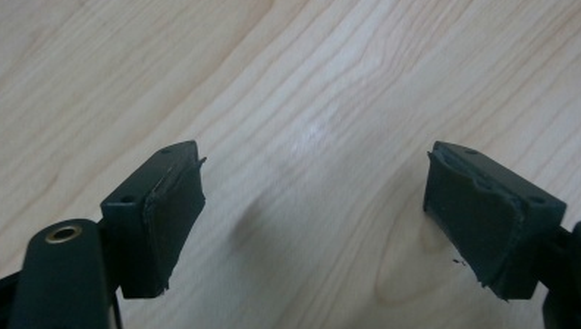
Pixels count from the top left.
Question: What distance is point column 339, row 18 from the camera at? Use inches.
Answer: Maybe 5.5 in.

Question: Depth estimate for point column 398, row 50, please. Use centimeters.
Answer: Approximately 12.7 cm.

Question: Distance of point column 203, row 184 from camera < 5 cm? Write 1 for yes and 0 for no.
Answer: 0

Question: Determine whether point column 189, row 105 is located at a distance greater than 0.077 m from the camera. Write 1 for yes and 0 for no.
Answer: 1

